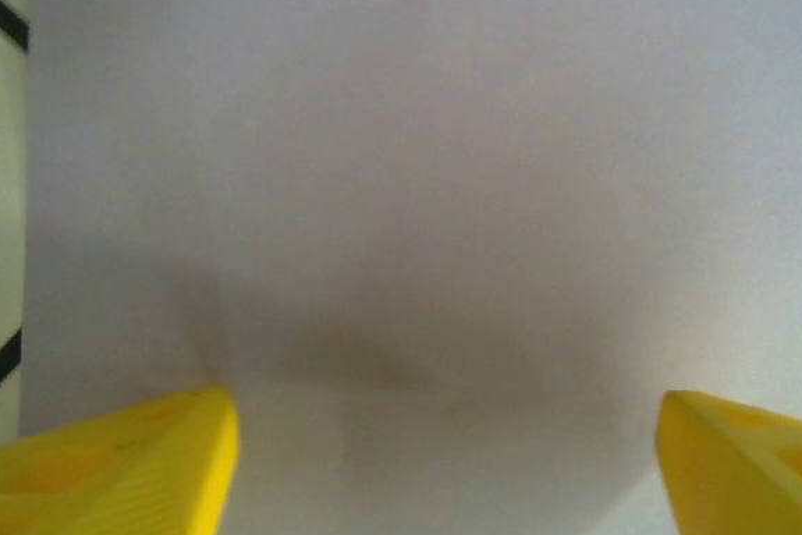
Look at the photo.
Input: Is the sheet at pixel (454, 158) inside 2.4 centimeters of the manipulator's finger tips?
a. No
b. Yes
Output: a
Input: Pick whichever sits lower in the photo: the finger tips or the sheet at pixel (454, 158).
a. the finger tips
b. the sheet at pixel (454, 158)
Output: a
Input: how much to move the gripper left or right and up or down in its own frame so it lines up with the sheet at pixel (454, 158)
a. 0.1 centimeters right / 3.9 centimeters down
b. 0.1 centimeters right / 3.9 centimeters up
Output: b
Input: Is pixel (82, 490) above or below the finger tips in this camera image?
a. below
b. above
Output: a
